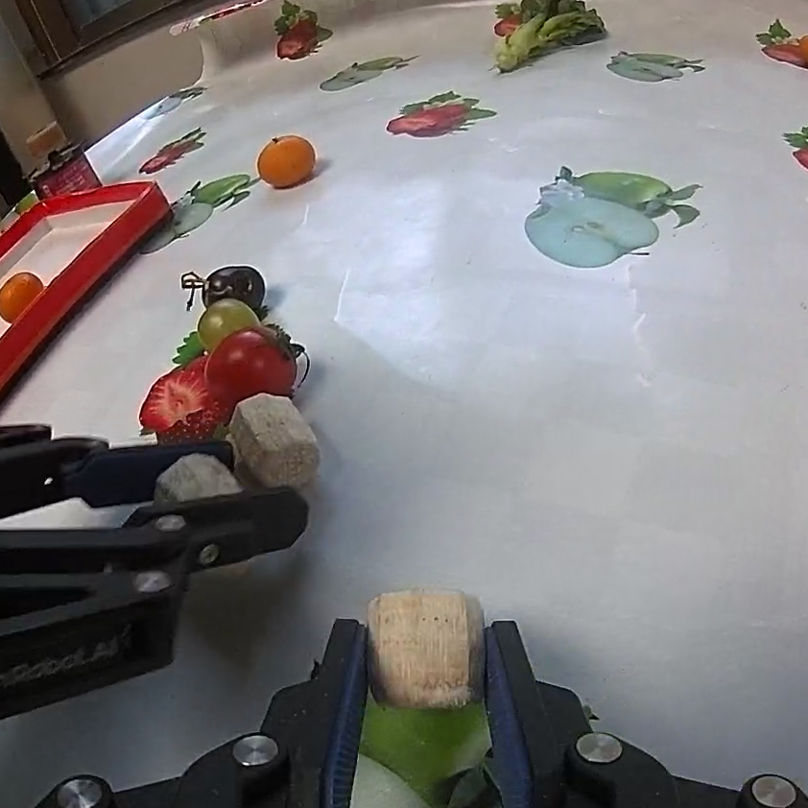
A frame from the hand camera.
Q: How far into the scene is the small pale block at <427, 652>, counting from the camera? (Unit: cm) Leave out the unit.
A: 11.1
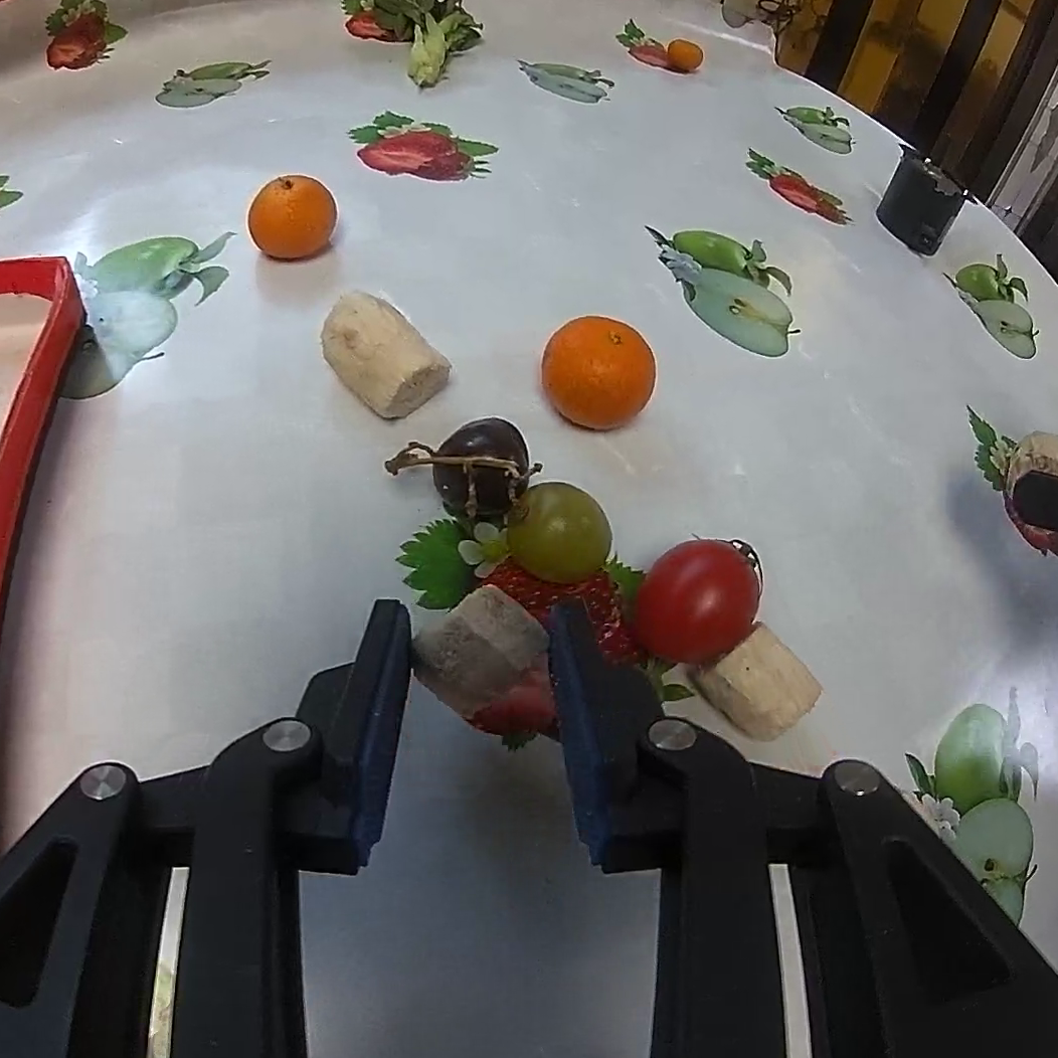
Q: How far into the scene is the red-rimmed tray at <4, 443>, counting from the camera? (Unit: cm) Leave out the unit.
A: 13.3
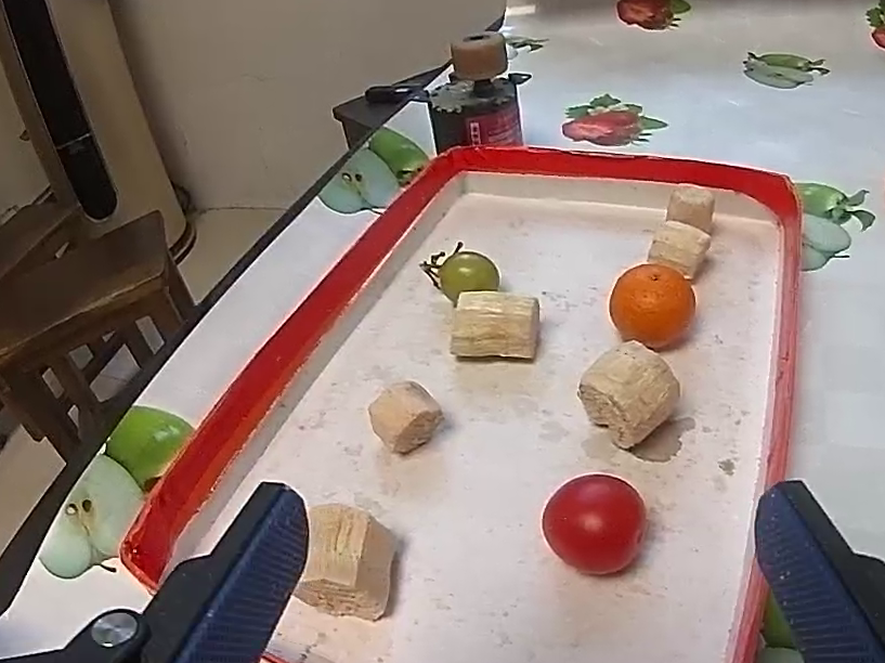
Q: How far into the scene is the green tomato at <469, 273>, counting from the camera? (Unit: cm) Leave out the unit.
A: 30.9
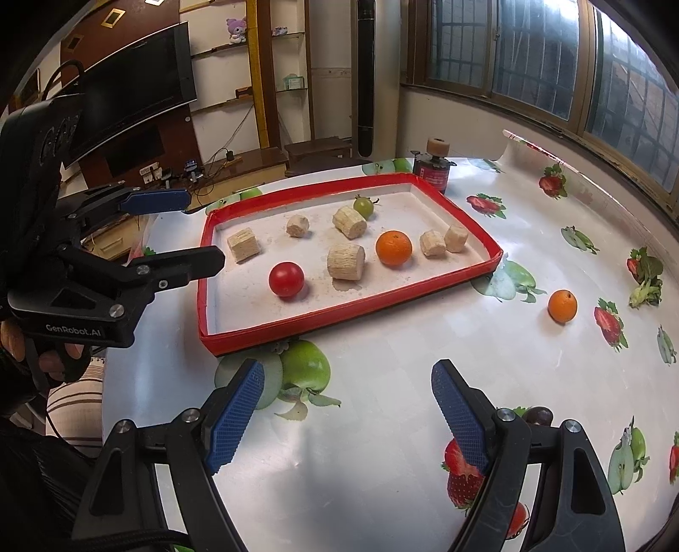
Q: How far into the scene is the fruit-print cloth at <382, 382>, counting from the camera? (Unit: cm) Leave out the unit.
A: 18.4
